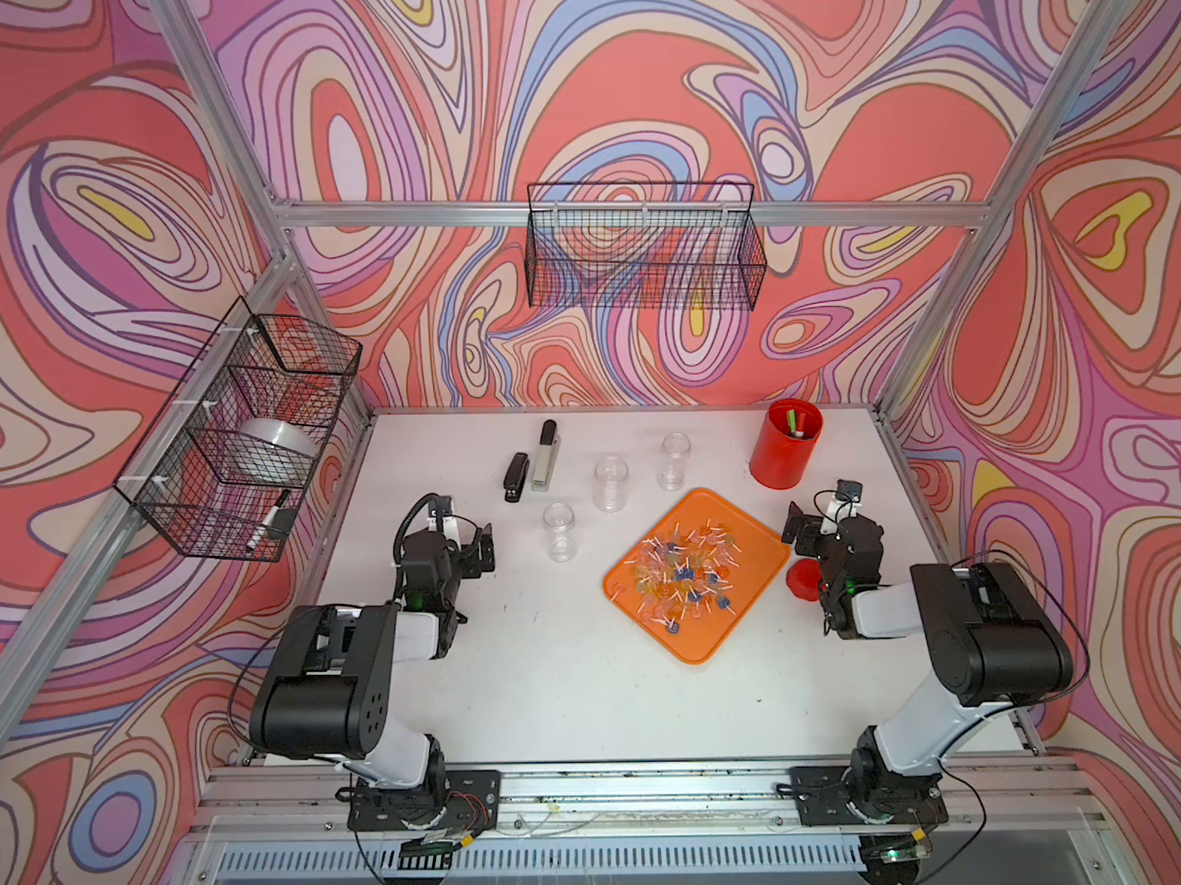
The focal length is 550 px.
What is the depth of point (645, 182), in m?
0.903
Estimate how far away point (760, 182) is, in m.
0.901
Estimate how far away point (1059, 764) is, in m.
0.790
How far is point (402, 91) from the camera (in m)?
0.796
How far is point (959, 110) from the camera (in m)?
0.811
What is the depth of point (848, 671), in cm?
86.1
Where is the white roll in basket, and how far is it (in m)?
(260, 448), 0.711 m
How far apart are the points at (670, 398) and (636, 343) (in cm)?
17.1
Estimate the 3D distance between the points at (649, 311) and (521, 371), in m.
0.304
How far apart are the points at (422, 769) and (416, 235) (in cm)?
83.1
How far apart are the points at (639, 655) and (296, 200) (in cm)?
93.0
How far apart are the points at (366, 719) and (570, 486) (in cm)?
66.5
